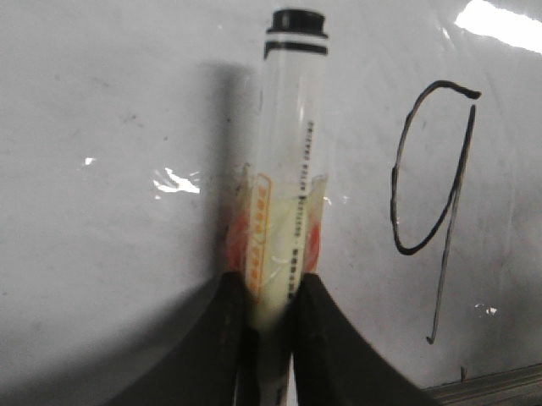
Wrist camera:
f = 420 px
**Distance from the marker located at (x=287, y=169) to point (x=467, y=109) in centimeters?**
9.9 centimeters

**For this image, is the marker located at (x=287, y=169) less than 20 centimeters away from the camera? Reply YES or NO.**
YES

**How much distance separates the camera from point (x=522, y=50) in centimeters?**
17.0 centimeters

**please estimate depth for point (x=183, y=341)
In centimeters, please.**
7.9 centimeters

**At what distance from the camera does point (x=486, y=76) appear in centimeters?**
16.2 centimeters

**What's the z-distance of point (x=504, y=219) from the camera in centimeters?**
17.8 centimeters

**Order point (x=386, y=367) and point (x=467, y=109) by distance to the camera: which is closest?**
Point (x=386, y=367)

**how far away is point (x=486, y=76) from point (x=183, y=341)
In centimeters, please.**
14.7 centimeters

